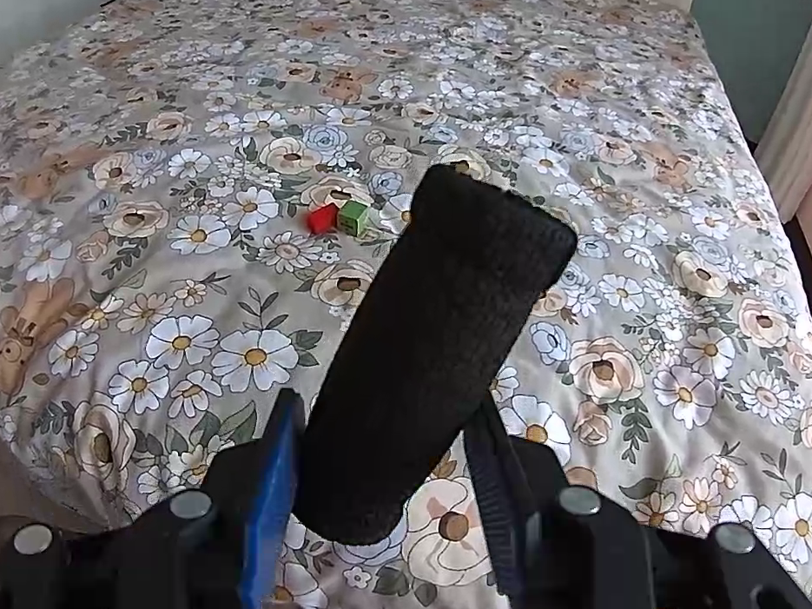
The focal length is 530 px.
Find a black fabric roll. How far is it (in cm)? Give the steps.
Location: (452, 295)
Edges: (350, 325), (480, 401)
Apparent span = √((480 - 350)² + (401 - 325)²) = 151 px
Physical span ≈ 3.0 cm
Depth = focal length × physical span / apparent span = 530 × 3.0 / 151 = 10.5 cm
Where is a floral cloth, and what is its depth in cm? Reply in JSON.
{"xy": [128, 287], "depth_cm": 56.3}
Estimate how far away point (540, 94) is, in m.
1.02
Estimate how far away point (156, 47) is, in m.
1.11
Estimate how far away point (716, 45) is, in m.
1.77
